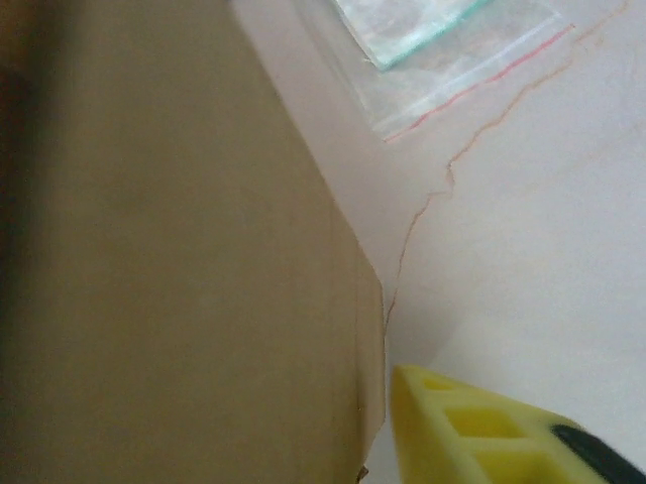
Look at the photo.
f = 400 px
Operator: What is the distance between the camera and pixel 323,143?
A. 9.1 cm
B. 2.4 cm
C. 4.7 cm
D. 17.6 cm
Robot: D
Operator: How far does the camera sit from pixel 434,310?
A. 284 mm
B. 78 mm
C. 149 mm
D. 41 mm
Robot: C
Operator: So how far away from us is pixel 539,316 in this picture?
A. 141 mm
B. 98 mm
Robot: A
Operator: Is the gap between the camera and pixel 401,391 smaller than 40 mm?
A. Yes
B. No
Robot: B
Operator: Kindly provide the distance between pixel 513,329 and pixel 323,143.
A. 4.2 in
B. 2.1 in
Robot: A
